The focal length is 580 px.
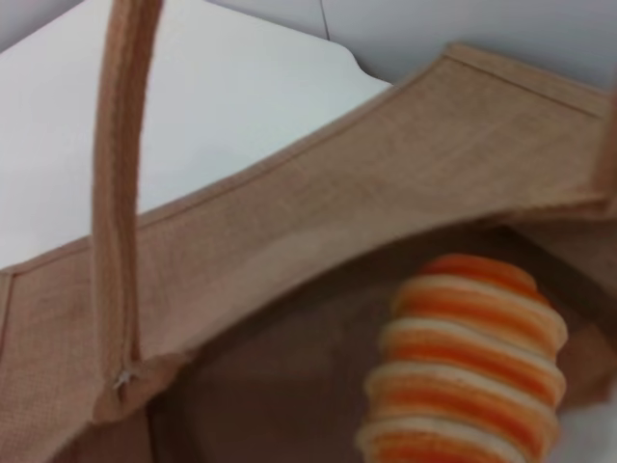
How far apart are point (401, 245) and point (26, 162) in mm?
354

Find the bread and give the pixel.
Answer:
(473,377)

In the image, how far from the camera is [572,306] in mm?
305

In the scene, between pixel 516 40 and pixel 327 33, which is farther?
pixel 327 33

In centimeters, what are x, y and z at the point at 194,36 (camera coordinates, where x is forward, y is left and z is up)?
(60.1, 12.3, 20.1)

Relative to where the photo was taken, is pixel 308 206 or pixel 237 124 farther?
pixel 237 124

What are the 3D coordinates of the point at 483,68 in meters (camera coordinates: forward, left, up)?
(0.443, -0.127, 0.123)

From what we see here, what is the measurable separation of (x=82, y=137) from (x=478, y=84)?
340 mm

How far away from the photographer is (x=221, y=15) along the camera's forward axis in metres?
0.62

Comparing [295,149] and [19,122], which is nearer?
[295,149]

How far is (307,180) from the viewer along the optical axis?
409 millimetres

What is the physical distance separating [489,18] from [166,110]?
0.914 ft

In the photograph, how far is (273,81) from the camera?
1.681ft

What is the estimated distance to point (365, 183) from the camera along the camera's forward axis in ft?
1.29

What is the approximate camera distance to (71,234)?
1.429 ft

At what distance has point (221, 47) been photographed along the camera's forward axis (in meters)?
0.57

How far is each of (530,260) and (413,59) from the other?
9.45 inches

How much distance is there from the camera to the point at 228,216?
1.317 feet
